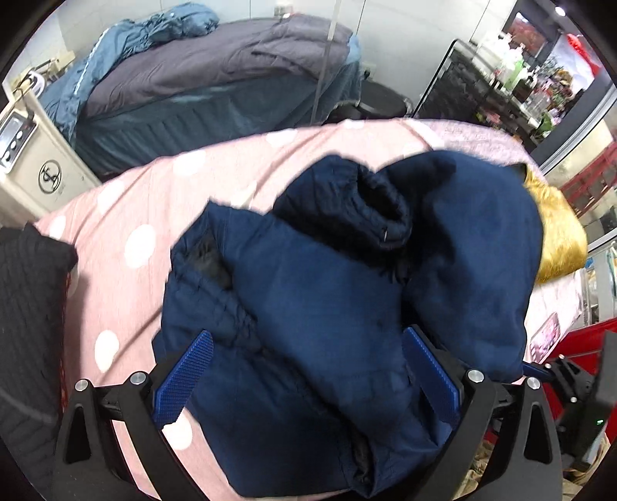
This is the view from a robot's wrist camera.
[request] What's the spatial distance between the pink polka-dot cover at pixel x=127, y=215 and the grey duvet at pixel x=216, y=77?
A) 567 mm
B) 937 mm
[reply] A
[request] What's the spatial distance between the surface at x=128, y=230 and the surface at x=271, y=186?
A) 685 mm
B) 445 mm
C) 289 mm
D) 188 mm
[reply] C
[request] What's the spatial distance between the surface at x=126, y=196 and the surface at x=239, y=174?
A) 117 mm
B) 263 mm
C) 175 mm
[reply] B
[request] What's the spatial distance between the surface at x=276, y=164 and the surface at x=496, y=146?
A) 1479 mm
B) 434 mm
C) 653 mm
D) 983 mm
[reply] C
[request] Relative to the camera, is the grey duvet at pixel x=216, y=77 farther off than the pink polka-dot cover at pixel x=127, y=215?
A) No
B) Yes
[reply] B
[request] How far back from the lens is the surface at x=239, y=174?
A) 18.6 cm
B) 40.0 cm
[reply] B
